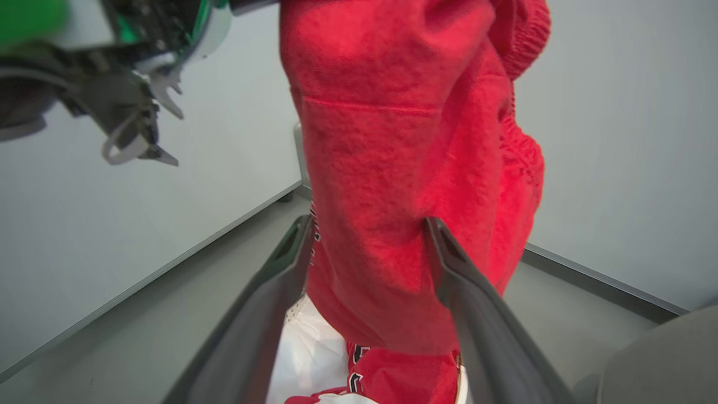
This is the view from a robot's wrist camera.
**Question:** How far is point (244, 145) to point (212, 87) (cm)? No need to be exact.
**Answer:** around 14 cm

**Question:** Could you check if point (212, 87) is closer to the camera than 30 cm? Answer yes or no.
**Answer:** no

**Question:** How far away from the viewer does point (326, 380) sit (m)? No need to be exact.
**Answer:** around 0.42 m

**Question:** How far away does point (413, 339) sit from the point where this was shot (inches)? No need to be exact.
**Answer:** around 5 in

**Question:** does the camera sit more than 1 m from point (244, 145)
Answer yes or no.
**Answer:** no

